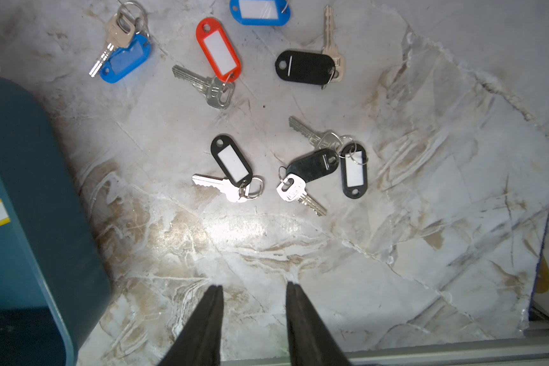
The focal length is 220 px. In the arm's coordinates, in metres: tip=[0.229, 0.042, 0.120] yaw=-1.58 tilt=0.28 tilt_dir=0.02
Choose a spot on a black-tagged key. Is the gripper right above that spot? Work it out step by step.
Black-tagged key: at (299, 66)
Where the gripper would land: (258, 209)
Offset right in the image ≈ 0.033 m
Offset up in the image ≈ 0.115 m
Image right, in the arm's axes = (cos(yaw), sin(yaw)) = (cos(-1.58), sin(-1.58)) = (-0.009, -1.000)
Image up, in the arm's axes = (-sin(yaw), cos(yaw)) = (1.000, -0.009)
Move = offset right * image right + offset up * image up = 0.033 * (-0.009, -1.000) + 0.115 * (1.000, -0.009) = (0.115, -0.034) m
Goal = tip + move = (0.229, 0.042) + (0.115, -0.034) = (0.344, 0.008) m
Distance to move = sqrt(0.115^2 + (-0.034)^2) = 0.120 m
Lined up (within 0.02 m)? 0.120 >= 0.02, so no
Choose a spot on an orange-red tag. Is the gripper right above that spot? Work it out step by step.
Orange-red tag: at (214, 42)
Where the gripper would land: (258, 209)
Offset right in the image ≈ -0.036 m
Offset up in the image ≈ 0.132 m
Image right, in the arm's axes = (cos(yaw), sin(yaw)) = (cos(-1.58), sin(-1.58)) = (-0.009, -1.000)
Image up, in the arm's axes = (-sin(yaw), cos(yaw)) = (1.000, -0.009)
Move = offset right * image right + offset up * image up = -0.036 * (-0.009, -1.000) + 0.132 * (1.000, -0.009) = (0.132, 0.035) m
Goal = tip + move = (0.229, 0.042) + (0.132, 0.035) = (0.361, 0.077) m
Distance to move = sqrt(0.132^2 + 0.035^2) = 0.137 m
Lined up (within 0.02 m)? 0.137 >= 0.02, so no
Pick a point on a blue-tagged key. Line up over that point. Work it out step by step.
Blue-tagged key: at (263, 9)
Where the gripper would land: (258, 209)
Offset right in the image ≈ 0.003 m
Offset up in the image ≈ 0.151 m
Image right, in the arm's axes = (cos(yaw), sin(yaw)) = (cos(-1.58), sin(-1.58)) = (-0.009, -1.000)
Image up, in the arm's axes = (-sin(yaw), cos(yaw)) = (1.000, -0.009)
Move = offset right * image right + offset up * image up = 0.003 * (-0.009, -1.000) + 0.151 * (1.000, -0.009) = (0.151, -0.004) m
Goal = tip + move = (0.229, 0.042) + (0.151, -0.004) = (0.380, 0.038) m
Distance to move = sqrt(0.151^2 + (-0.004)^2) = 0.151 m
Lined up before moving (within 0.02 m)? 0.151 >= 0.02, so no
